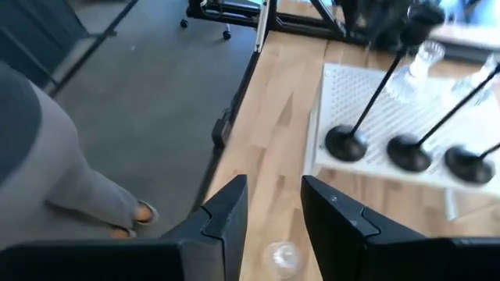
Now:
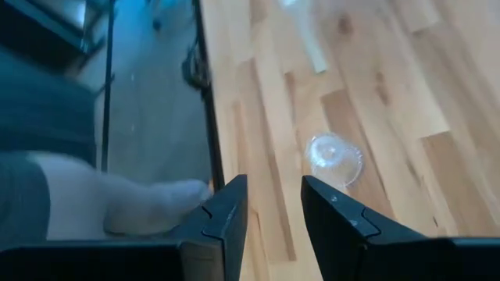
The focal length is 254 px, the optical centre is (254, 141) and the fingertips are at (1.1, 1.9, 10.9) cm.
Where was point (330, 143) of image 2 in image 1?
[289, 248]
